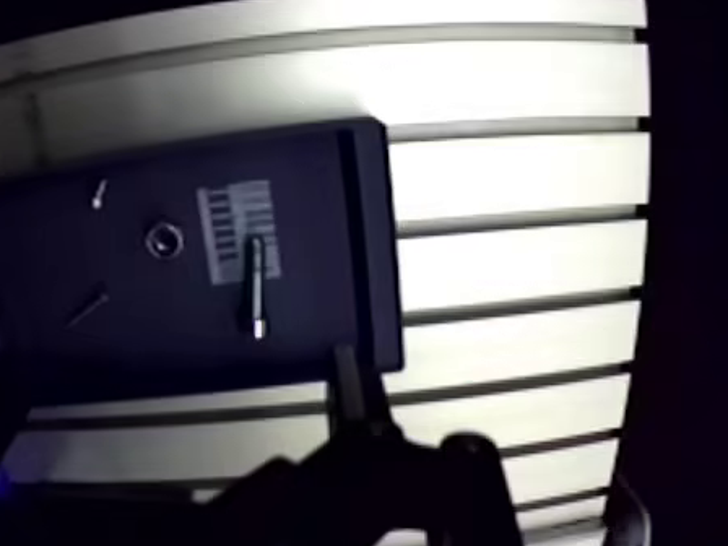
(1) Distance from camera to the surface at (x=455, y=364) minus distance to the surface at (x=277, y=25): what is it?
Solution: 0.072 m more distance.
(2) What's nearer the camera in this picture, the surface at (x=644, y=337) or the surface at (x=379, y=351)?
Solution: The surface at (x=379, y=351), by the look of it.
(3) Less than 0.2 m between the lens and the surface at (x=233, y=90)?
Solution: no
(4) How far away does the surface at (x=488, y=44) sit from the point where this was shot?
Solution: 0.295 m, roughly.
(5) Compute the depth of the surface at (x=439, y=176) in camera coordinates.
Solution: Approximately 0.314 m.
